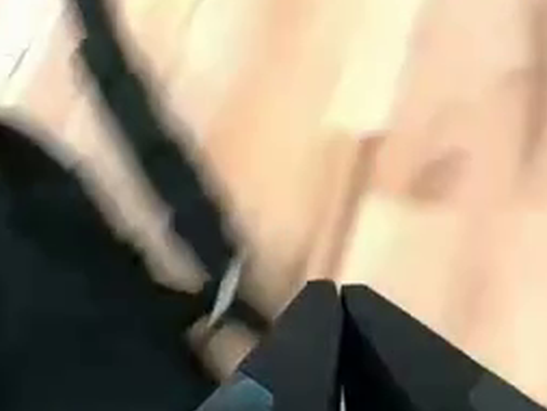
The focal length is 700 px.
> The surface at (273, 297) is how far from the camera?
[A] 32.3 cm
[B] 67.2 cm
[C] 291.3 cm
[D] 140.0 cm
[A] 32.3 cm
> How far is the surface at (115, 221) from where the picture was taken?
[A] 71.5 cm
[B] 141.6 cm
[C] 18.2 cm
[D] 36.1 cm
[D] 36.1 cm
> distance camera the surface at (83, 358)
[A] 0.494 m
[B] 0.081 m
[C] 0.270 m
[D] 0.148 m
[C] 0.270 m
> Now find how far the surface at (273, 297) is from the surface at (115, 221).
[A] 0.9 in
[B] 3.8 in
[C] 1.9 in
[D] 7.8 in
[B] 3.8 in
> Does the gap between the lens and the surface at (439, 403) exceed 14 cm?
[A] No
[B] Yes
[A] No
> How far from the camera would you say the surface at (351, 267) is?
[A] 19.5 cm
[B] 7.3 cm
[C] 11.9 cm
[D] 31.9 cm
[D] 31.9 cm
